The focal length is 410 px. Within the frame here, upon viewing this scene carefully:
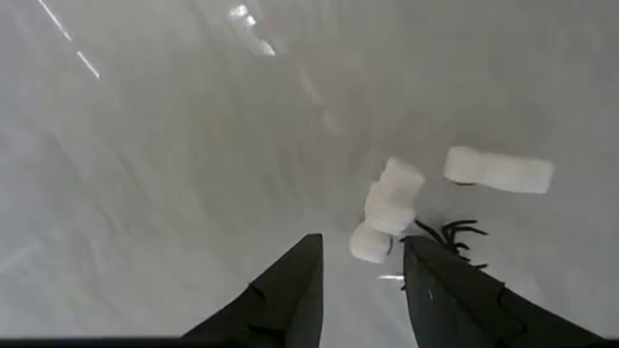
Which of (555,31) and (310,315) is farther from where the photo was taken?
(555,31)

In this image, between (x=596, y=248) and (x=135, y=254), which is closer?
(x=135, y=254)

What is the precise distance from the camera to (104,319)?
0.437ft

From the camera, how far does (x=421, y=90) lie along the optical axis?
13.6 centimetres

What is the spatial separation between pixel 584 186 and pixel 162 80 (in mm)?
156

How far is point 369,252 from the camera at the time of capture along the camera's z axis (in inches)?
5.30

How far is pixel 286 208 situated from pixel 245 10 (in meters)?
0.062

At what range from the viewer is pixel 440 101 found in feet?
0.451

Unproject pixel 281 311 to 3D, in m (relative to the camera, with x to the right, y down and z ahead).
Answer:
(-0.004, 0.022, 0.065)

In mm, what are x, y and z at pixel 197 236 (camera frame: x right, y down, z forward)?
(-36, 20, 133)

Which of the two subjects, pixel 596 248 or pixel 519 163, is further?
pixel 596 248

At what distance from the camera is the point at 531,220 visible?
15.1cm

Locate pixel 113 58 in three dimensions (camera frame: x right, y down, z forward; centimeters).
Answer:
(-5.6, -3.3, 12.0)

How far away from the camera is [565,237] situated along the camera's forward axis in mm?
155

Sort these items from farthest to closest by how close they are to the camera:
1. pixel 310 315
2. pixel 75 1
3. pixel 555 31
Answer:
1. pixel 555 31
2. pixel 75 1
3. pixel 310 315

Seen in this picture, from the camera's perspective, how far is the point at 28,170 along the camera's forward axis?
0.122 metres

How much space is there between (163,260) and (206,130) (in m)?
0.044

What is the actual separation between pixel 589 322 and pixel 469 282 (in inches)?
5.24

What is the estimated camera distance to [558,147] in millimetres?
148

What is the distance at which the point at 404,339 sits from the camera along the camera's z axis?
0.152 metres

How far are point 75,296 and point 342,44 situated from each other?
4.55 inches

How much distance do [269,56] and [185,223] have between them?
0.059 meters

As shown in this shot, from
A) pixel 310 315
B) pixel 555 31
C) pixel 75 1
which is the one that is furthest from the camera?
pixel 555 31
